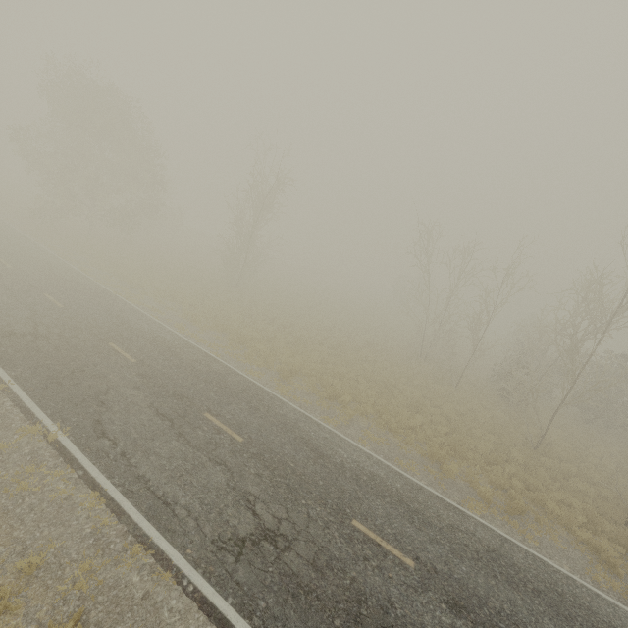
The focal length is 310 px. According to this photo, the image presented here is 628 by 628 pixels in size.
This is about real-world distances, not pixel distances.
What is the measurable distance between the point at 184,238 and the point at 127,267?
27716mm

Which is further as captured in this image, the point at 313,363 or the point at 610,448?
the point at 610,448

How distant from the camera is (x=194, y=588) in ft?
20.2

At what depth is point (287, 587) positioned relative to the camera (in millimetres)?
6645

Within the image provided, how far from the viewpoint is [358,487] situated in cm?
1004

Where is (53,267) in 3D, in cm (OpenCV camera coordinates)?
(-1637, -293, 1973)

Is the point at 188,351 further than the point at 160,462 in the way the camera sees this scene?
Yes

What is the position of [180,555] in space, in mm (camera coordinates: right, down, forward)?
(-2818, 5088, 6605)

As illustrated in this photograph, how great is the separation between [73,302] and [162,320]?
4.19 meters

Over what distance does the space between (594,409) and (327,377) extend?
76.6ft

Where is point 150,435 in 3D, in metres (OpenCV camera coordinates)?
(-4.86, 3.61, 9.34)

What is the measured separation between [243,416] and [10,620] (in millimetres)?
7008

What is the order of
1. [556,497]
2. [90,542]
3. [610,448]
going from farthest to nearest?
[610,448] > [556,497] > [90,542]

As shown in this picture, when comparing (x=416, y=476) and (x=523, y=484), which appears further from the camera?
(x=523, y=484)

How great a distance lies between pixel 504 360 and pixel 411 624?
22.6 m

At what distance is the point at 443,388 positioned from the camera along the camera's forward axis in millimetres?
21109

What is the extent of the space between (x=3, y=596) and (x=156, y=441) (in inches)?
161

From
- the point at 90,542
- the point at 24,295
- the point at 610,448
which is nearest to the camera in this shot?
the point at 90,542

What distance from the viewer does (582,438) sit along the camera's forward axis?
21.0 m

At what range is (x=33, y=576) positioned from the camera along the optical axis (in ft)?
18.6

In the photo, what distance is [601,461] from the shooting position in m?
19.4

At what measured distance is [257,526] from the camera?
7691 mm

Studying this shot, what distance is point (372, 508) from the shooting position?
9.36m
